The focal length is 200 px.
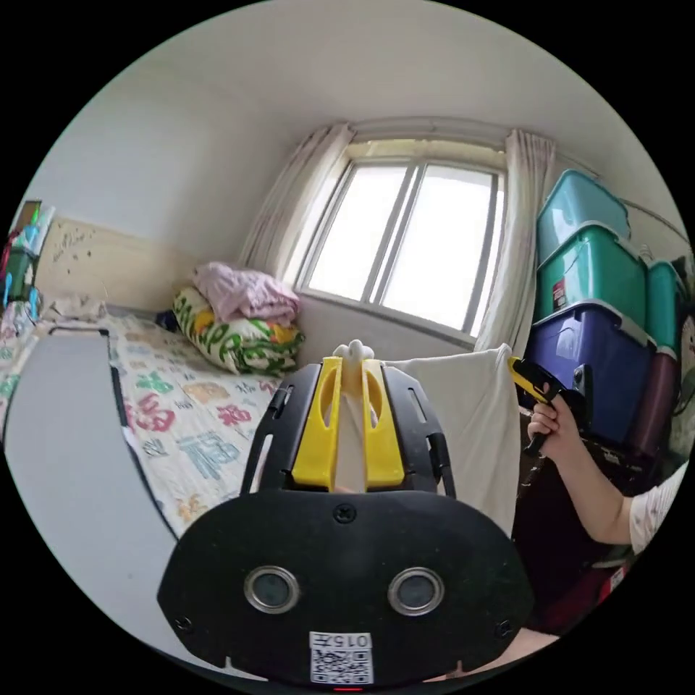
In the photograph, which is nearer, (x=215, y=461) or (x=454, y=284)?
(x=215, y=461)

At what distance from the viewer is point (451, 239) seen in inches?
53.86

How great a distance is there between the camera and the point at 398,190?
1526mm

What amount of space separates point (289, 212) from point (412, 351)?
163.2 centimetres

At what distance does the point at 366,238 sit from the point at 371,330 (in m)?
0.926

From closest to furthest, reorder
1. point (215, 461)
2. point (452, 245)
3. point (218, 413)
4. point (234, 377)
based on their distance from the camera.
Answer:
point (215, 461), point (218, 413), point (234, 377), point (452, 245)

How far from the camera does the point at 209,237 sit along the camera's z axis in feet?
5.388

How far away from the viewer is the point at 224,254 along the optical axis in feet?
6.146

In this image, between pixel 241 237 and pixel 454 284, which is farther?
pixel 241 237

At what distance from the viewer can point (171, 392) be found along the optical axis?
24.88 inches

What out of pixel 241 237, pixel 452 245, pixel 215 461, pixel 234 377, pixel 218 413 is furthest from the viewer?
pixel 241 237

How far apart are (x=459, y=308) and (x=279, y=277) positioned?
4.865 ft

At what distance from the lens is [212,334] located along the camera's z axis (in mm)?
1058

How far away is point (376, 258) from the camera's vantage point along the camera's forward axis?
159.3cm

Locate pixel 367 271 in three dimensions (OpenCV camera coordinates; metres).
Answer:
(0.139, -0.712, 1.652)

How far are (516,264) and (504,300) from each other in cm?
23.3

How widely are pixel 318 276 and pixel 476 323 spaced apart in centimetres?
144.0

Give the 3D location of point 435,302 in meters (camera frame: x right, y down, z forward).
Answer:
(0.640, -0.396, 1.439)

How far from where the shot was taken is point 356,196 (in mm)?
1707

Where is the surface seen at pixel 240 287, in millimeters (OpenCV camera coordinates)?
(-696, -424, 1133)

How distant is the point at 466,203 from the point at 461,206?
6.1 cm

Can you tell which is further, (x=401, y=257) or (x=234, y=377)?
(x=401, y=257)

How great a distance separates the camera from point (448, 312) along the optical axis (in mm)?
1402
